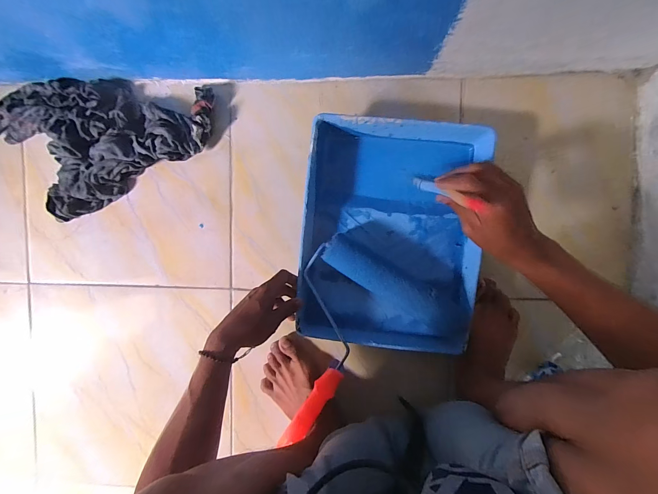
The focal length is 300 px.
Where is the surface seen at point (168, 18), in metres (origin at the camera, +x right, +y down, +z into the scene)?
(-0.204, -0.288, 0.381)

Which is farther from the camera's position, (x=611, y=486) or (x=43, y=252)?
(x=43, y=252)

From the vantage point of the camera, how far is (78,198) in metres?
0.51

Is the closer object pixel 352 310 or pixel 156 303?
pixel 352 310

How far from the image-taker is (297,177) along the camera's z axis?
0.54 metres

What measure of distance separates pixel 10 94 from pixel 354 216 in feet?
2.06

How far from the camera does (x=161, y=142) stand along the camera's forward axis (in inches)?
19.67

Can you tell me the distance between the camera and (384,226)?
20.07 inches

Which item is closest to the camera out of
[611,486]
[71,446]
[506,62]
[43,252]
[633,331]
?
[611,486]

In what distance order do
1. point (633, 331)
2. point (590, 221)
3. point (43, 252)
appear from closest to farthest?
point (633, 331) → point (590, 221) → point (43, 252)

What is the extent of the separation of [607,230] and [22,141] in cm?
100.6

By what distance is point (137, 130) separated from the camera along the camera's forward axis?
50.9 centimetres

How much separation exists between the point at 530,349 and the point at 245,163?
59.5 cm

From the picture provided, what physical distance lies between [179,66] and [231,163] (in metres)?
0.17

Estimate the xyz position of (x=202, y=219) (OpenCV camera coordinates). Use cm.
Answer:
(-23.2, -5.0, 55.0)

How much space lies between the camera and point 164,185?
0.54 metres

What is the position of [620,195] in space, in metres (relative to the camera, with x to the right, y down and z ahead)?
(0.473, -0.083, 0.491)

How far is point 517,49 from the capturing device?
0.42 m

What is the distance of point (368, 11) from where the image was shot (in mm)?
358

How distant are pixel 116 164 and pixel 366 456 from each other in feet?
1.91

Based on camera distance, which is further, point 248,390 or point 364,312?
point 248,390

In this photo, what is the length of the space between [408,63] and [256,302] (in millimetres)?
429

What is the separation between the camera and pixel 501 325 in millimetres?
501
